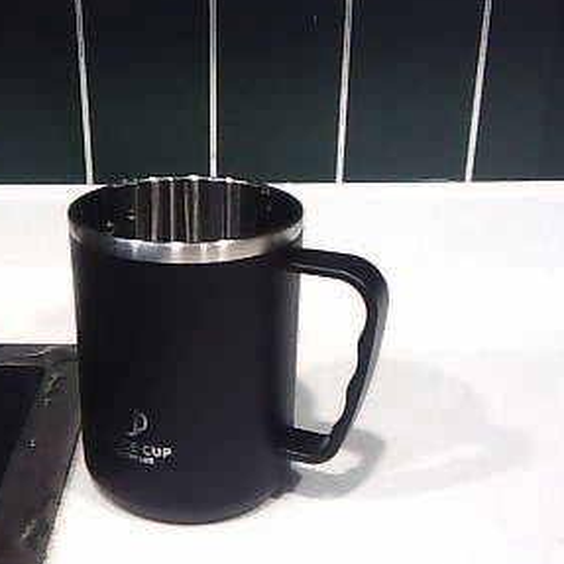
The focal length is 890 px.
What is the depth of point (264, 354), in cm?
30.6
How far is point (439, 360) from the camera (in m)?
0.449
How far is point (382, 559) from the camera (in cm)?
31.0
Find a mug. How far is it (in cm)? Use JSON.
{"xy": [191, 360], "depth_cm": 29.7}
